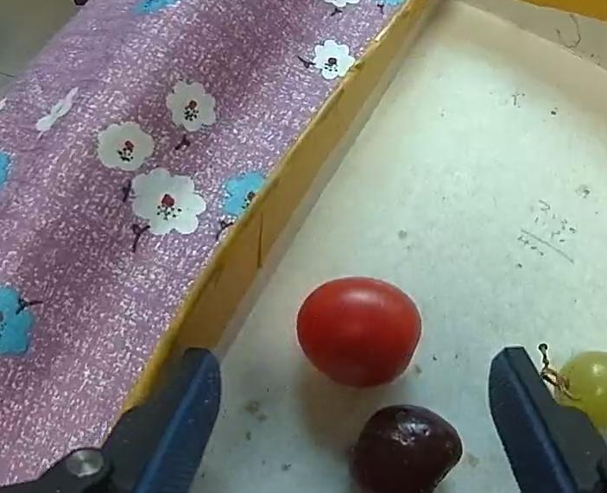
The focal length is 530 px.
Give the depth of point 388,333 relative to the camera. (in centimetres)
13cm.

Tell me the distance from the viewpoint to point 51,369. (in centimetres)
15cm.

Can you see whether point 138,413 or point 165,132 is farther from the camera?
Point 165,132.

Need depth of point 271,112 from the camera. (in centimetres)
20cm.

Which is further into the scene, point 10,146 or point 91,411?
Point 10,146.

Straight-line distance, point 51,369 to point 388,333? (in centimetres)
10cm.

